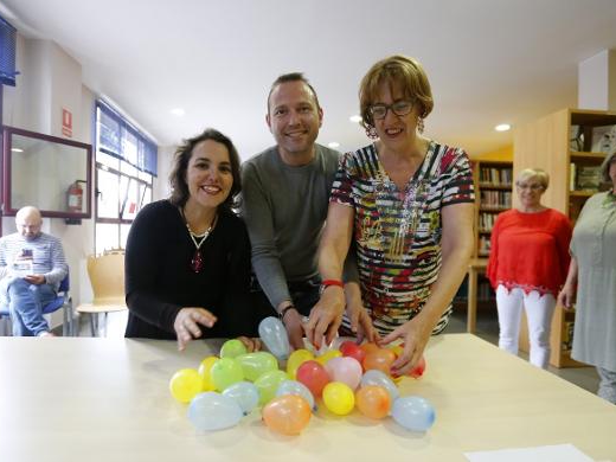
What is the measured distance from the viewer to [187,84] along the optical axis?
4.62 m

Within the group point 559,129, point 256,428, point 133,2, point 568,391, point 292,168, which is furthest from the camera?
point 559,129

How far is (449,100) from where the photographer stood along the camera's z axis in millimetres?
5220

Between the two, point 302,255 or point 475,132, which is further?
point 475,132

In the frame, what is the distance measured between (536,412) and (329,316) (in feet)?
1.63

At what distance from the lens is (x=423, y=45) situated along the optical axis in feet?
12.2

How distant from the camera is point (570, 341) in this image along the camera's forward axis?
136 inches

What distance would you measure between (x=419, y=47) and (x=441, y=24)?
0.46m

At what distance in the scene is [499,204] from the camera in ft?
18.1

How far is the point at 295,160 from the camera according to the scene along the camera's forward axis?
1.44m

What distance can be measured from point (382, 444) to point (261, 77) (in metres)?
4.35

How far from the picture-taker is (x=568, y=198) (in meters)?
3.52

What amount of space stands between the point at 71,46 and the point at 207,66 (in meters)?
1.33

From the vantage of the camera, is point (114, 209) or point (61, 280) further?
point (114, 209)

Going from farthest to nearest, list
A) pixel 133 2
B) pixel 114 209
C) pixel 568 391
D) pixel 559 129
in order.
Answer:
pixel 114 209
pixel 559 129
pixel 133 2
pixel 568 391

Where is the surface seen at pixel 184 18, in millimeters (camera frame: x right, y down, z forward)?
(-1032, -1770, 3140)

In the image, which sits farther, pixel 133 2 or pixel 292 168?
pixel 133 2

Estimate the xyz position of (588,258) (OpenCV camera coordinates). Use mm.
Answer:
(1546, 154, 2133)

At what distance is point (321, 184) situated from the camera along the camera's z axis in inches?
56.5

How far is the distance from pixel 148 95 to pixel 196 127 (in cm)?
167

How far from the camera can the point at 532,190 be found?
9.55 ft

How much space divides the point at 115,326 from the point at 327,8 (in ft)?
13.1

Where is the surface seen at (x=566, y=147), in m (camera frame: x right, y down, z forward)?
(2.34, -0.76, 3.49)
